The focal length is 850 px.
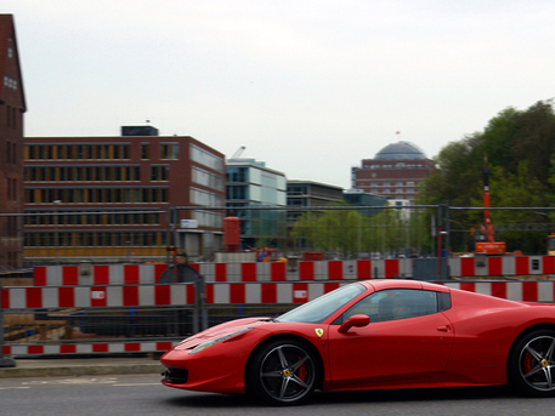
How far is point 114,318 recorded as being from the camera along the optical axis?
38.4ft

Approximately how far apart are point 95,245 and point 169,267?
151 cm

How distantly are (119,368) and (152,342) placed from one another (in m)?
0.70

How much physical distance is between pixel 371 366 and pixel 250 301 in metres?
3.94

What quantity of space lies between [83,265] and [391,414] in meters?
6.80

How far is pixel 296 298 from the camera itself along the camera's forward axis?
1166cm

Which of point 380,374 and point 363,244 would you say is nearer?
point 380,374

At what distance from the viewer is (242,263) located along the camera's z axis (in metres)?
13.2

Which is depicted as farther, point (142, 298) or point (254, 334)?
point (142, 298)

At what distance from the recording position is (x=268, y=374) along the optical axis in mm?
7741

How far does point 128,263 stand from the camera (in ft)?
42.1

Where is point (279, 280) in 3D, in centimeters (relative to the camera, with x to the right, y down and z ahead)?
(4, 107, 1256)

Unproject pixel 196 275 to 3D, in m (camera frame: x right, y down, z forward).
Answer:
(-1.18, 0.99, 12.42)

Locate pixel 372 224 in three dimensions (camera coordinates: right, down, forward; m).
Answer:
(1.48, 0.27, 13.20)

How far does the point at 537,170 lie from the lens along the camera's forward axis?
78.4 metres

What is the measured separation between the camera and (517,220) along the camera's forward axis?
13212 mm

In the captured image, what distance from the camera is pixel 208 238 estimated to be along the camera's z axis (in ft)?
42.5

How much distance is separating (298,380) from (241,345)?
0.62 m

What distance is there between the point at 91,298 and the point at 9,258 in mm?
1976

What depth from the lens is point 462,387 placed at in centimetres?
888
